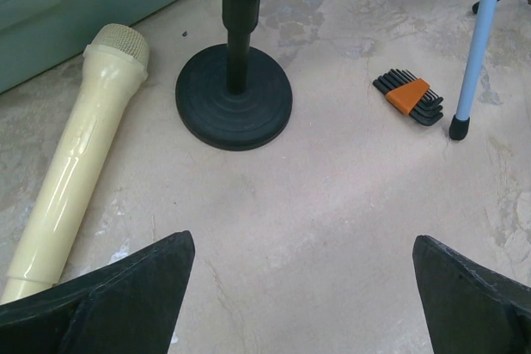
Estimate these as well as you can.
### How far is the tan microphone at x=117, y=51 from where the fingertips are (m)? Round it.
0.25

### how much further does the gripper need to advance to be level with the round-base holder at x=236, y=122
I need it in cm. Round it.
18

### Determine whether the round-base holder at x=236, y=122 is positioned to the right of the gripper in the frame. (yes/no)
no

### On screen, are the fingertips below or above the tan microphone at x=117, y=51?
below

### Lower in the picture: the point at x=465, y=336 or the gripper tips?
the point at x=465, y=336

